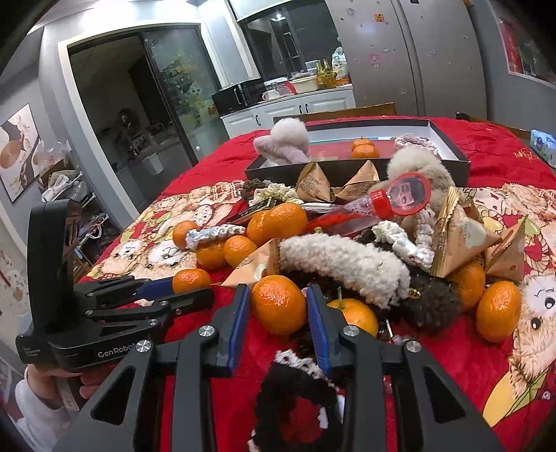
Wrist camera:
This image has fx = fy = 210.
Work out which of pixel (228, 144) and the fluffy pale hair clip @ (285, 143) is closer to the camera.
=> the fluffy pale hair clip @ (285, 143)
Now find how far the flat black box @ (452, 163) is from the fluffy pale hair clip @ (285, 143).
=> around 9.0 inches
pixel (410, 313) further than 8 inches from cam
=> no
